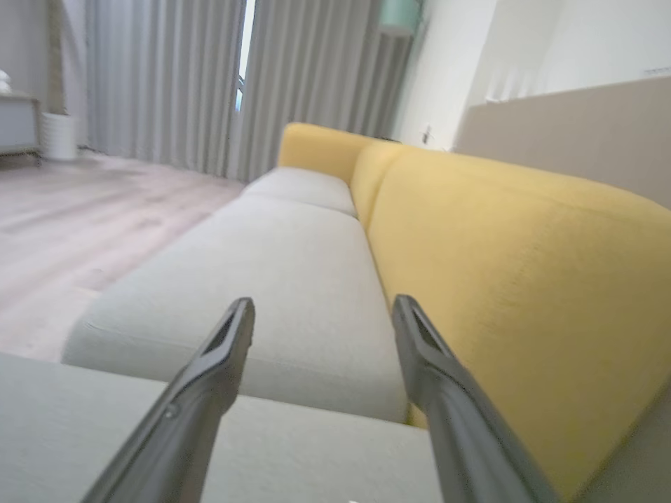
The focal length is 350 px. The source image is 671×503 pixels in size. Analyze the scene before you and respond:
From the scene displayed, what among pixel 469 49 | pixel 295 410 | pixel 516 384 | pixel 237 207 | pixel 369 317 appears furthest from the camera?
pixel 469 49

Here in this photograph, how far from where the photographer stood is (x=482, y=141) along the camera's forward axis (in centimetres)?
136.2

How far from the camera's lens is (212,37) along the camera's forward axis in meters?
3.11

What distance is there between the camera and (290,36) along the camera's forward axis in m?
3.13

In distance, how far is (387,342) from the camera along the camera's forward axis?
632 millimetres

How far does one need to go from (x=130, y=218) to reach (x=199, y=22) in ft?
7.15

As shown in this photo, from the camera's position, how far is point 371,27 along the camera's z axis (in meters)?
3.12

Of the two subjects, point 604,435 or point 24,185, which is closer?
point 604,435

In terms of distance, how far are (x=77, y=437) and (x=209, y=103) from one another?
350.3 cm

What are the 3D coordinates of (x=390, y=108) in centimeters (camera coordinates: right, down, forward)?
(49.7, -131.2, 331.5)

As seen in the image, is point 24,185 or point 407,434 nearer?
point 407,434

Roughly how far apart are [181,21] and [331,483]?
379.2cm

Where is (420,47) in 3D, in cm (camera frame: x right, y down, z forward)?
(65.4, -158.1, 282.3)

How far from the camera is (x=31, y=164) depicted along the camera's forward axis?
2.42 meters

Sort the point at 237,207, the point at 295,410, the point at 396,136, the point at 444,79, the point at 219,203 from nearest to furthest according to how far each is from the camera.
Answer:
the point at 295,410
the point at 237,207
the point at 444,79
the point at 219,203
the point at 396,136

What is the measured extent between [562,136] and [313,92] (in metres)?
2.75

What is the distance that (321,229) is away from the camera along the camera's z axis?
116.0 centimetres

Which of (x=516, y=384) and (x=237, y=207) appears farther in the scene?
(x=237, y=207)

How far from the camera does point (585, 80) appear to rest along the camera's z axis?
1.25m

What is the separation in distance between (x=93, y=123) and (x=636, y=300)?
4122 millimetres

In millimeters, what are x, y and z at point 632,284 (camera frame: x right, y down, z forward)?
(357, 39, 422)

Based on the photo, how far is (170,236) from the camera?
1.75 m

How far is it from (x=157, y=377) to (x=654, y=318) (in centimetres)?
68.3
